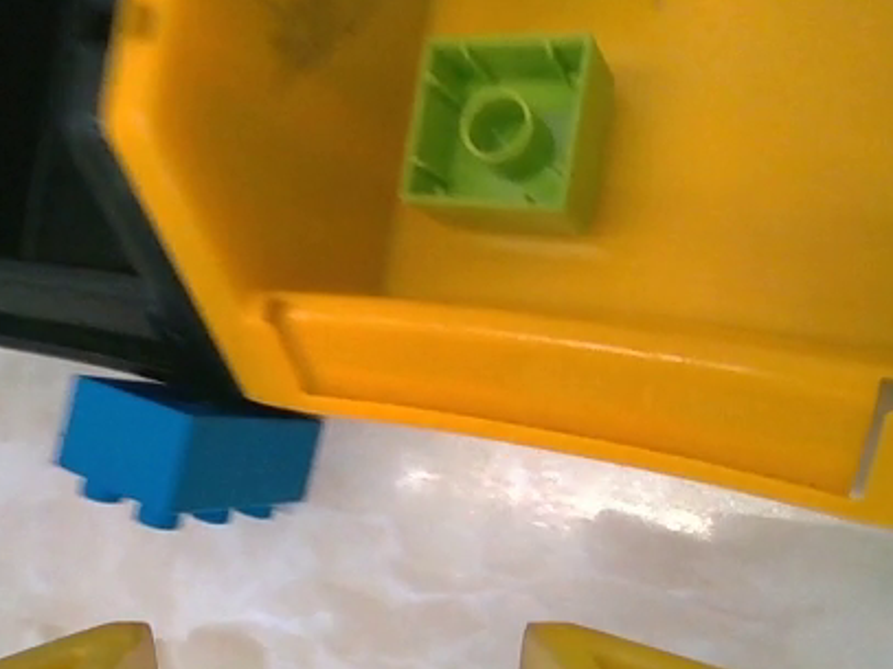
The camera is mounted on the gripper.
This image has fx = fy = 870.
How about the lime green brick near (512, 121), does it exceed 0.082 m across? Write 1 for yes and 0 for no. 0
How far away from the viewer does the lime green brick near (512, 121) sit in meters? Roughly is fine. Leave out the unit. 0.16
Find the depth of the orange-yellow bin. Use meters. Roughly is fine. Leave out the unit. 0.15
